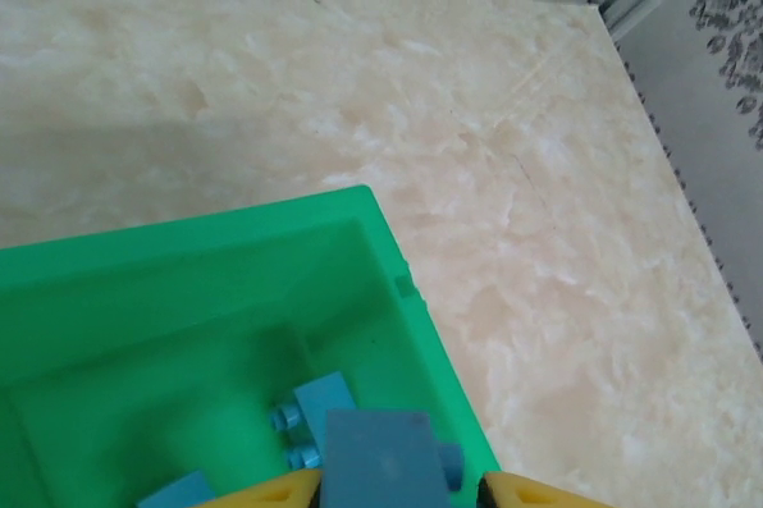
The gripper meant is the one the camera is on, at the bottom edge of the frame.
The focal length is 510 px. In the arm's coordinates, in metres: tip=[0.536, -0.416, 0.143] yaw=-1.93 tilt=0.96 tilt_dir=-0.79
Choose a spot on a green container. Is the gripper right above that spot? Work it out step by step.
Green container: pixel (192, 282)
Spot straight below the gripper: (405, 495)
Gap right in the image ≈ -0.036 m
Gap up in the image ≈ 0.059 m
Image right, in the arm's axes = (cos(yaw), sin(yaw)) = (cos(-1.93), sin(-1.93)) = (-0.352, -0.936)
Image up, in the arm's axes = (-sin(yaw), cos(yaw)) = (0.936, -0.352)
Move = gap right × image right + gap up × image up = -0.036 × (-0.352, -0.936) + 0.059 × (0.936, -0.352) = (0.068, 0.013) m
Goal = tip + move = (0.536, -0.416) + (0.068, 0.013) = (0.604, -0.403) m
Length of the move = √(0.068² + 0.013²) = 0.069 m
Lined up (within 0.02 m)? 0.069 ≥ 0.02, so no
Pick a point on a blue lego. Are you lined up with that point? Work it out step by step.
Blue lego: pixel (378, 461)
Spot straight below the gripper: (405, 495)
Gap right in the image ≈ -0.010 m
Gap up in the image ≈ 0.005 m
Image right, in the arm's axes = (cos(yaw), sin(yaw)) = (cos(-1.93), sin(-1.93)) = (-0.352, -0.936)
Image up, in the arm's axes = (-sin(yaw), cos(yaw)) = (0.936, -0.352)
Move = gap right × image right + gap up × image up = -0.010 × (-0.352, -0.936) + 0.005 × (0.936, -0.352) = (0.008, 0.008) m
Goal = tip + move = (0.536, -0.416) + (0.008, 0.008) = (0.544, -0.408) m
Length of the move = √(0.008² + 0.008²) = 0.011 m
Lined up (within 0.02 m)? 0.011 < 0.02, so yes
